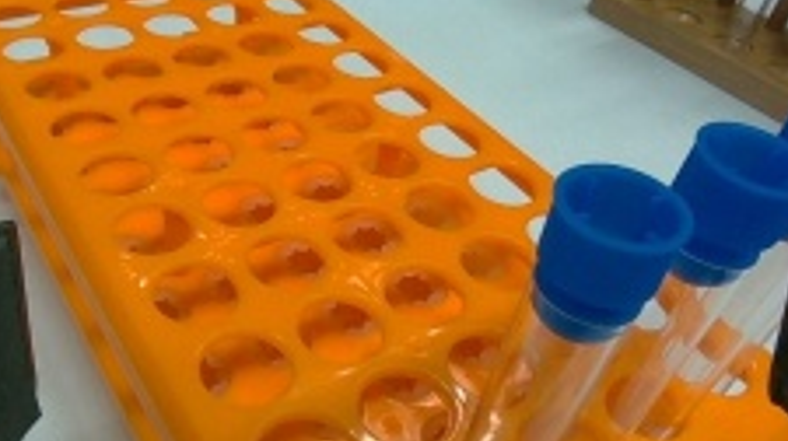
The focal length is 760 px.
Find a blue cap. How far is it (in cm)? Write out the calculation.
Position in the image: (625, 208)
Edges: (560, 333), (640, 173)
Size in pixels = √((640 − 560)² + (333 − 173)²) = 179 px
Actual size ≈ 2.3 cm
Depth = focal length × actual size ÷ size in pixels = 760 × 2.3 ÷ 179 = 9.8 cm
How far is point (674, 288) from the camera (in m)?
0.11
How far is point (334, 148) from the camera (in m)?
0.21
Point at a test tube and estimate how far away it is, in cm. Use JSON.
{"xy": [611, 264], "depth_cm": 8.9}
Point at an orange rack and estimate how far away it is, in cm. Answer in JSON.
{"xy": [281, 208], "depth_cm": 18.7}
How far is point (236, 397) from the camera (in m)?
0.15
